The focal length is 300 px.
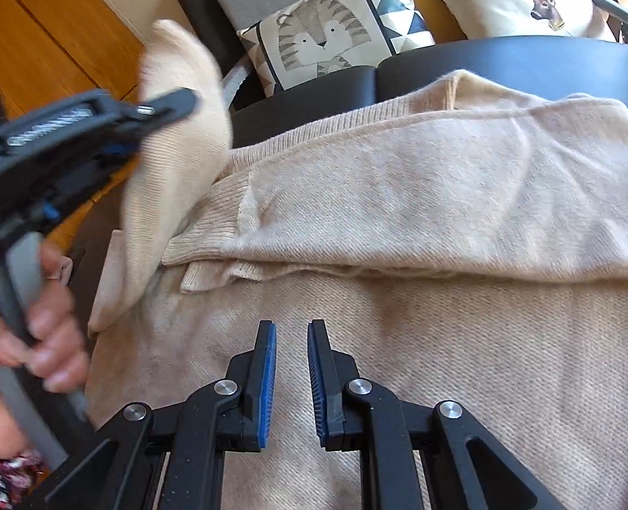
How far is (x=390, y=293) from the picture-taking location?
14.9 centimetres

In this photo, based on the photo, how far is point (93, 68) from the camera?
74.7 centimetres

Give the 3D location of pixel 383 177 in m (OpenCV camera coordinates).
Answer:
(0.042, -0.047, 0.173)

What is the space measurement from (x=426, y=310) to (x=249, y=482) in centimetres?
12.8

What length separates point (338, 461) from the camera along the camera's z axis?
0.371 feet

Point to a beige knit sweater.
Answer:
(414,240)

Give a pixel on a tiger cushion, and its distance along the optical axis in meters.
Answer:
[327, 32], 0.602 meters

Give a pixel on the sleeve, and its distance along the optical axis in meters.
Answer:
[177,133], 0.147 meters

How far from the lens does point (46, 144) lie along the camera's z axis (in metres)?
0.07

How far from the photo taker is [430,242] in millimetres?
135

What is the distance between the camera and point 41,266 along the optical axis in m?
0.09

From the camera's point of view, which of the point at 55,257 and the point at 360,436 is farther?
the point at 55,257

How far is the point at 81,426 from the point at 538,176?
0.879 feet

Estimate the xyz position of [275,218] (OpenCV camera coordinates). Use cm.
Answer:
(-2.6, -2.5, 20.0)

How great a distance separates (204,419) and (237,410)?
0.039ft

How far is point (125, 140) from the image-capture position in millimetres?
117

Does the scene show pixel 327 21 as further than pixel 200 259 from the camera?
Yes

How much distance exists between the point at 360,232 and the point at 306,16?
751 millimetres

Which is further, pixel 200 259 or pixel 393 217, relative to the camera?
pixel 200 259

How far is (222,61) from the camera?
0.87 m

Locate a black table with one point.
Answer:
(535, 58)
